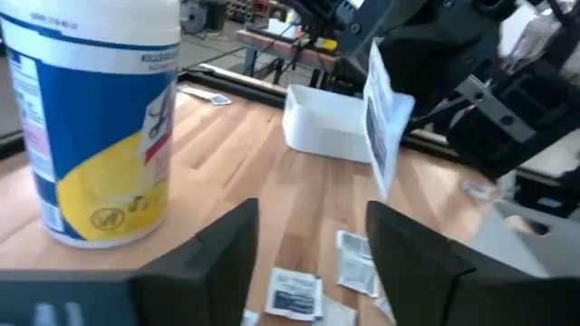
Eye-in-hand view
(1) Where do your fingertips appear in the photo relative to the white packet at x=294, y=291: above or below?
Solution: The fingertips appear above the white packet at x=294, y=291 in the photo.
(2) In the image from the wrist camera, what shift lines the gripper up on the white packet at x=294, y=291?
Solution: Go 0.8 cm left and 15.0 cm down.
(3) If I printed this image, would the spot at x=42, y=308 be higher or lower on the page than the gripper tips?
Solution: In the image, the spot at x=42, y=308 appears lower than the gripper tips.
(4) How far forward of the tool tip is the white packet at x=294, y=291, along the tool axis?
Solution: About 12.3 cm along the axis.
